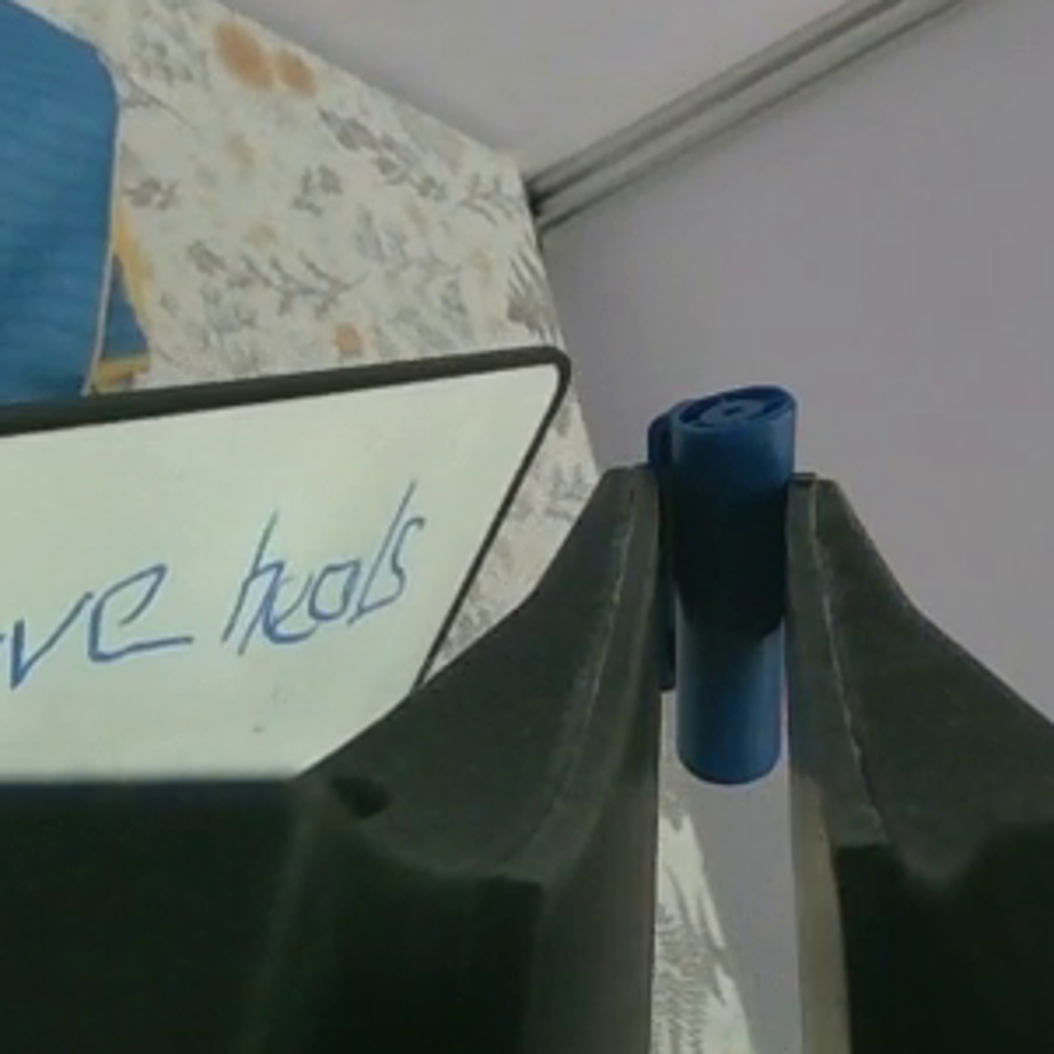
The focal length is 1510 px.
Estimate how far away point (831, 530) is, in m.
0.12
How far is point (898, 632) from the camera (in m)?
0.10
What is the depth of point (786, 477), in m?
0.14
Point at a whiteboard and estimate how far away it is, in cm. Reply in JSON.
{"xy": [124, 583], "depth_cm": 36.0}
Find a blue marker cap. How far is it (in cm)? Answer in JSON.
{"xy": [733, 425], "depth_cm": 13.9}
